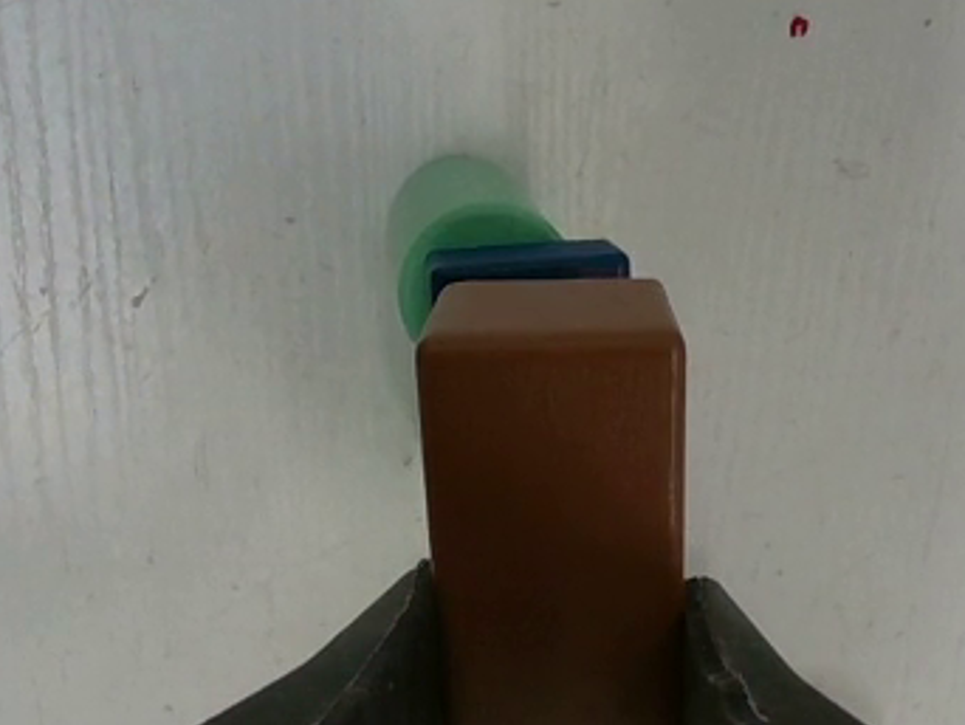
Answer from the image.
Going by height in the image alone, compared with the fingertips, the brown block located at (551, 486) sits higher.
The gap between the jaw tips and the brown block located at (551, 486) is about 3.0 cm.
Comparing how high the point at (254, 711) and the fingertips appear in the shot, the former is lower.
